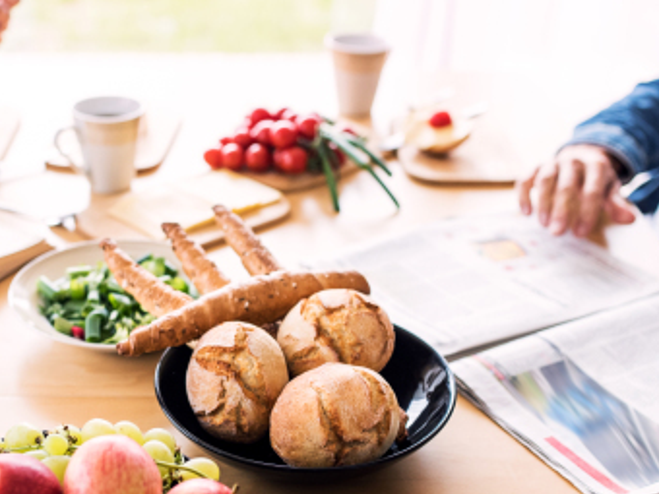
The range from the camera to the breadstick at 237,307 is 84.2 centimetres.
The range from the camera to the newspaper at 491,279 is 109.8 centimetres.
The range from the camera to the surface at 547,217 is 120.6 centimetres.
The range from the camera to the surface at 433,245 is 117.0 centimetres.
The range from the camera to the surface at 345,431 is 72.4 centimetres.
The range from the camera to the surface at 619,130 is 127.0 centimetres.
